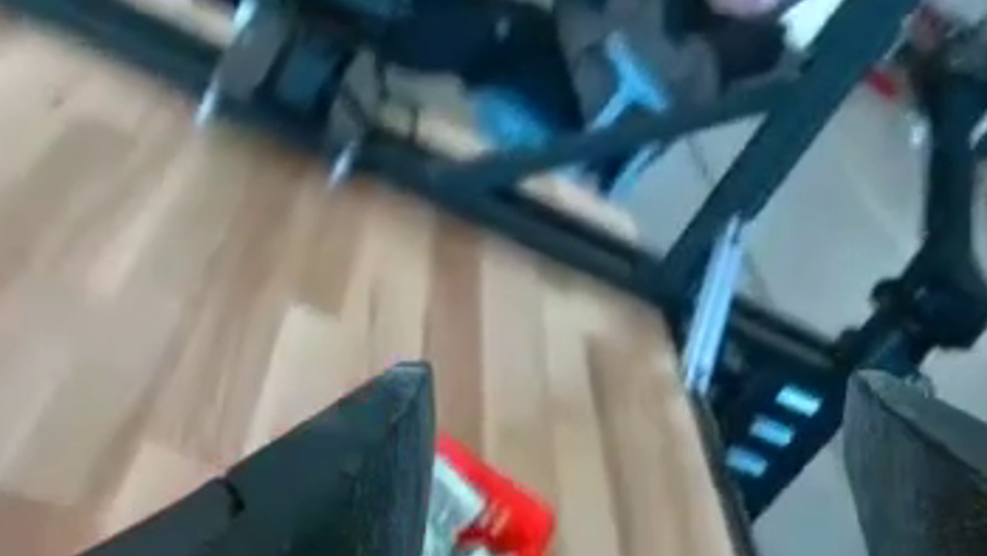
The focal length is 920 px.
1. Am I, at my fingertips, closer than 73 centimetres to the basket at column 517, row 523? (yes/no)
yes
